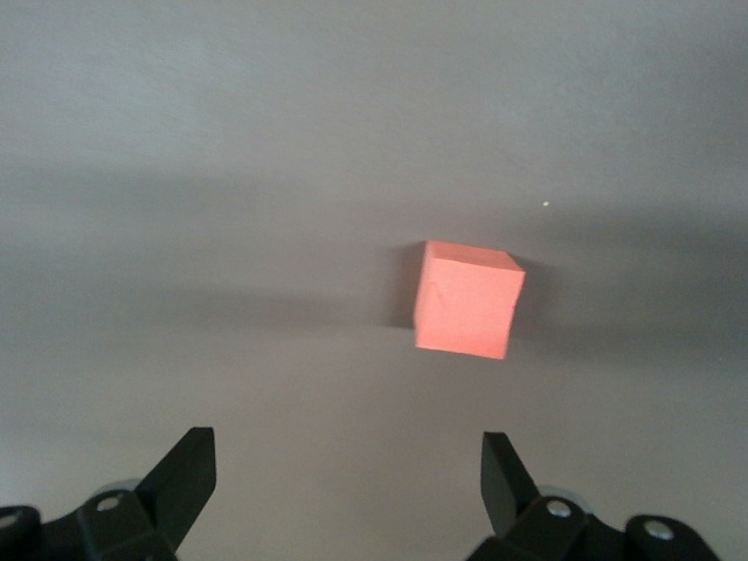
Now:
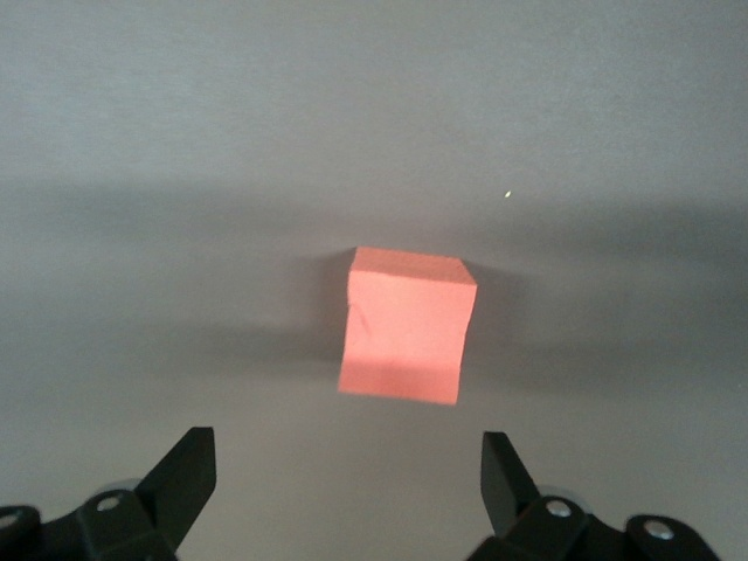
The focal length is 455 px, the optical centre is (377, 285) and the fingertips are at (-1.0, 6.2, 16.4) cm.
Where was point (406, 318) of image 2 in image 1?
[471, 295]
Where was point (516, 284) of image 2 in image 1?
[549, 273]
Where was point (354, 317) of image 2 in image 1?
[433, 292]
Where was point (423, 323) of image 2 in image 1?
[484, 299]
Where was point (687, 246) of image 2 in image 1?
[684, 248]
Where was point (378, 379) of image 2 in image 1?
[448, 339]
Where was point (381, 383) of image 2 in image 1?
[450, 342]
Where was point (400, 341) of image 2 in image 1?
[466, 311]
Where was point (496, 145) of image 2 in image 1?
[537, 166]
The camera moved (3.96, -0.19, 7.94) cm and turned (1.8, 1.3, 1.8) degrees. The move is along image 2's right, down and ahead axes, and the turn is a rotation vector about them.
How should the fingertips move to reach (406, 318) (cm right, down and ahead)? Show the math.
Same point in image 1: (471, 295)
Lens distortion: small
With the camera's turn undone = (471, 295) rotated by (-1.8, -1.3, -1.8) degrees = (461, 306)
Disparity in x = 461 - 406 = 55 px
Pixels from centre = 461 - 377 = 84 px
Depth = (focal length * move right - pixels from centre * move ahead) / disparity = (455 * 3.96 - 84 * 7.94) / 55 = (1801.8 - 666.96) / 55 = 1134.84 / 55 = 20.6 cm
Right of the camera = (x - centre x) * depth / focal length = (406 - 377) * 20.6 / 455 = 1.3 cm
Down from the camera = (y - centre y) * depth / focal length = (318 - 285) * 20.6 / 455 = 1.5 cm
Offset = (right, down, depth) - fingertips = (1.3, 1.5, 20.6) - (-1.0, 6.2, 16.4) = (2.3, -4.7, 4.2) cm
Between the fingers? no
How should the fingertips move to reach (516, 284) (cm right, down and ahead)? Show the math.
Same point in image 1: (549, 273)
Lens distortion: small
With the camera's turn undone = (549, 273) rotated by (-1.8, -1.3, -1.8) degrees = (537, 282)
Disparity in x = 537 - 516 = 21 px
Pixels from centre = 537 - 377 = 160 px
Depth = (focal length * move right - pixels from centre * move ahead) / disparity = (455 * 3.96 - 160 * 7.94) / 21 = (1801.8 - 1270.4) / 21 = 531.4 / 21 = 25.3 cm
Right of the camera = (x - centre x) * depth / focal length = (516 - 377) * 25.3 / 455 = 7.7 cm
Down from the camera = (y - centre y) * depth / focal length = (284 - 285) * 25.3 / 455 = -0.1 cm
Offset = (right, down, depth) - fingertips = (7.7, -0.1, 25.3) - (-1.0, 6.2, 16.4) = (8.7, -6.3, 8.9) cm
Between the fingers? no
